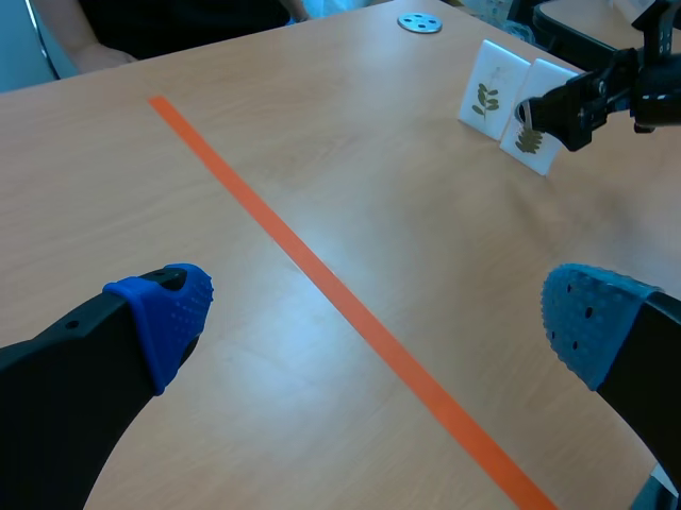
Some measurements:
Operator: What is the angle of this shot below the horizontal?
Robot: 51 degrees
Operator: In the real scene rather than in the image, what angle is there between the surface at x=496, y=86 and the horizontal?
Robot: 90 degrees
